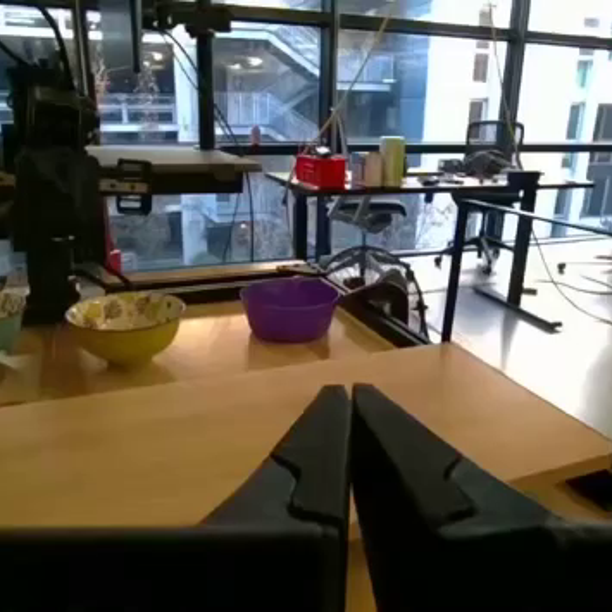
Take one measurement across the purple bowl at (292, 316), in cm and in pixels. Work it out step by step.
Real size ≈ 10.2 cm
Edges: (245, 310), (333, 310)
Size in pixels = 333 - 245 = 88 px
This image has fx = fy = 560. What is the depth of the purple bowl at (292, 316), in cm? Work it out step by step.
Distance from the camera = focal length · real size / size in pixels = 560 · 10.2 / 88 = 64.9 cm
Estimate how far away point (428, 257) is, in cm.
368.6
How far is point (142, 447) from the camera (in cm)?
35.4
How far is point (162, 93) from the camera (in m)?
3.07
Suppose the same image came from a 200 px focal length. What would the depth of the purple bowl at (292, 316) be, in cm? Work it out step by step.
Distance from the camera = focal length · real size / size in pixels = 200 · 10.2 / 88 = 23.2 cm
